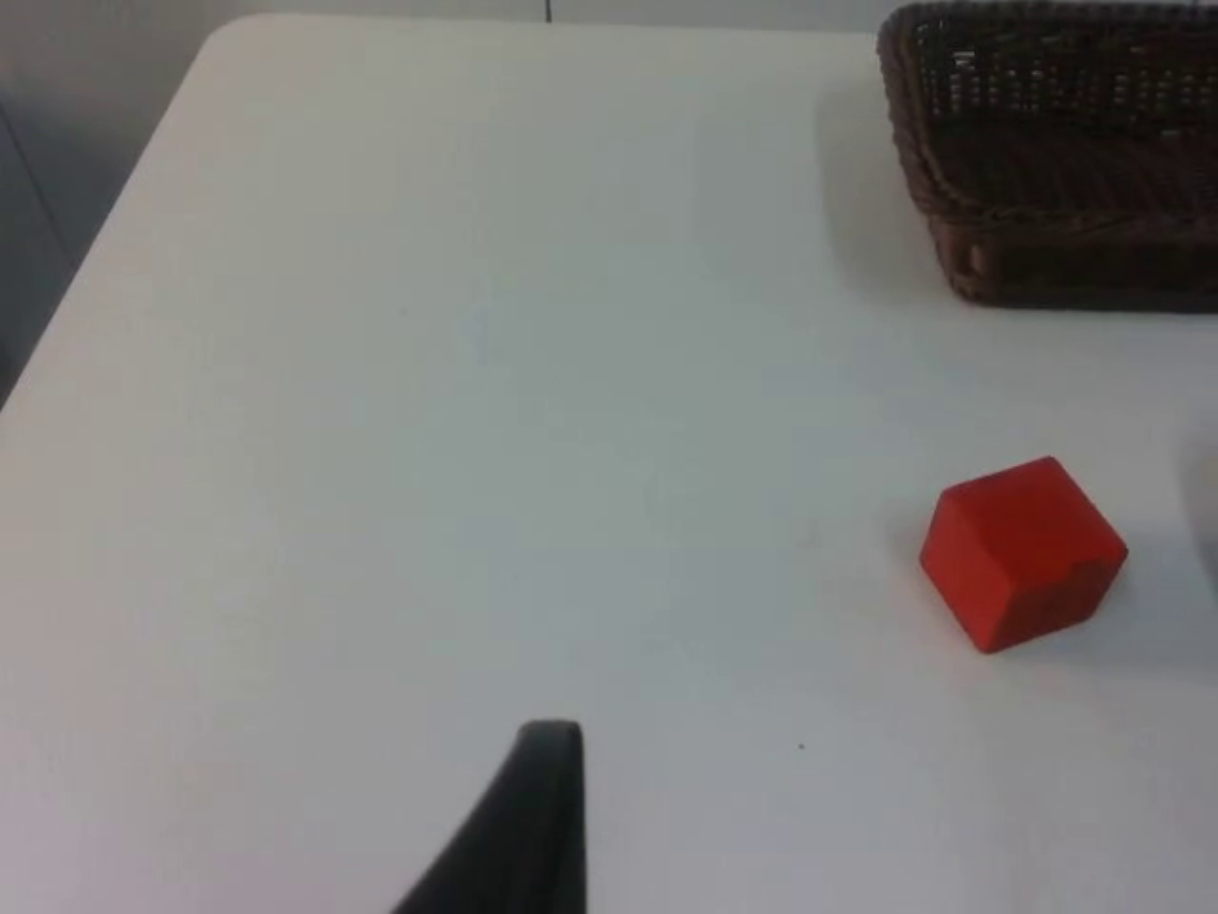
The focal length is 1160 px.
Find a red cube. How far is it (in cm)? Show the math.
Position in the image: (1021, 553)
Edge pixels: (974, 480), (1071, 626)
Apparent size = √((1071 - 974)² + (626 - 480)²) = 175 px
Actual size ≈ 6.9 cm
Distance = focal length · actual size / apparent size = 1160 · 6.9 / 175 = 45.7 cm
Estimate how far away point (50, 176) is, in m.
0.877
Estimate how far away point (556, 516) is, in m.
0.495
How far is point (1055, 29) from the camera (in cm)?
62.4
